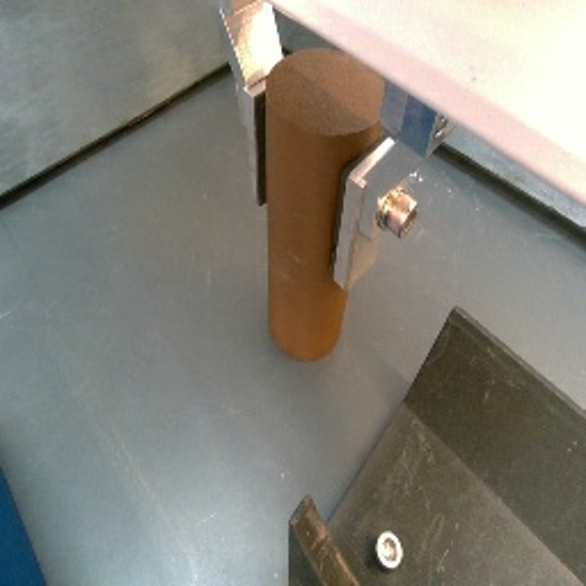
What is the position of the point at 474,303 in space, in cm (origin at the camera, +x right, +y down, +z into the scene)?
(10.7, 0.3, 20.2)

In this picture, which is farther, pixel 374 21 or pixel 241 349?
pixel 241 349

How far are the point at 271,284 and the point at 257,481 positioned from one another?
69mm

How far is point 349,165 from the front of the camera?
12.0 cm

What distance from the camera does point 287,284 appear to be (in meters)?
0.164

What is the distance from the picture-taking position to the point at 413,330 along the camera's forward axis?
0.633 feet

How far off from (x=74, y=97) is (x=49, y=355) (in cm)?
15.1

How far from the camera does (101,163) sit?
0.262 metres

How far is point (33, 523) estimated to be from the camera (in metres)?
0.148

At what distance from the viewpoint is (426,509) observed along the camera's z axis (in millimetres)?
144

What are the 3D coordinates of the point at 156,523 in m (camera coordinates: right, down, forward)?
(-0.054, 0.071, 0.148)

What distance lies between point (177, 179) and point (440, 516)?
218 mm

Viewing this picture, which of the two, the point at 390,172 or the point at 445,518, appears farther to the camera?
the point at 445,518

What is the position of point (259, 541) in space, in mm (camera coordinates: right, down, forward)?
(-11, 75, 145)

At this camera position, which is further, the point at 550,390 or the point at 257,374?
the point at 257,374

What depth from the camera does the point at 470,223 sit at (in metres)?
0.232

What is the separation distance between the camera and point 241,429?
0.167 meters

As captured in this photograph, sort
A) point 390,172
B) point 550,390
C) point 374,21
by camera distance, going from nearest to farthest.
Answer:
point 374,21 < point 390,172 < point 550,390

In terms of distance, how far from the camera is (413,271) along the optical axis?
21.3cm

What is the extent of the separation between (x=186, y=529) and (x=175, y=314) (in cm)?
8.5

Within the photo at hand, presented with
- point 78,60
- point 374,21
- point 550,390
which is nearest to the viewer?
point 374,21

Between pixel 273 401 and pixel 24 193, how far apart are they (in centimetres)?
21.0

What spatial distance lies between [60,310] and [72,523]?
0.091m
